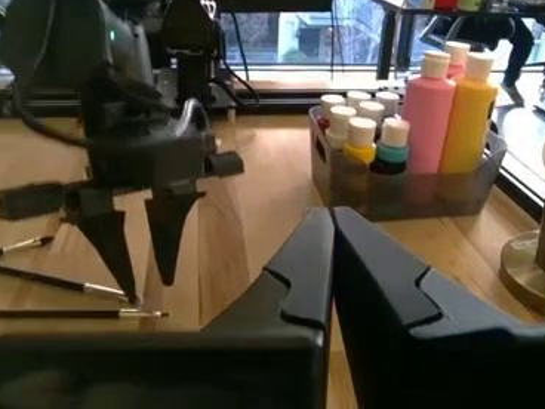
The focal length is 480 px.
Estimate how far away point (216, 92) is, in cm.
76.6
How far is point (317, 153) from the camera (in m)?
0.55
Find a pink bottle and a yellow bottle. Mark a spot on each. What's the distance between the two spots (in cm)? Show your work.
Pink bottle: pixel (428, 97), depth ~ 48.5 cm
Yellow bottle: pixel (476, 92), depth ~ 49.1 cm
Gap in the image plane ~ 5.0 cm
Depth gap = 49.1 - 48.5 = 0.6 cm
Distance = sqrt(gap in the image plane**2 + depth gap**2) = sqrt(5.0**2 + 0.6**2) = 5.0 cm
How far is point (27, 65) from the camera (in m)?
0.28
